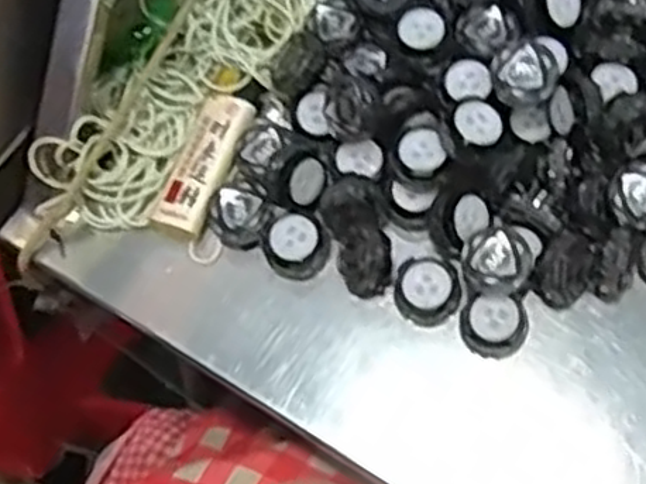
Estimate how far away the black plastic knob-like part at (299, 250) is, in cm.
38.1
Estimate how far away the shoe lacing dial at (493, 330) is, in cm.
36.7
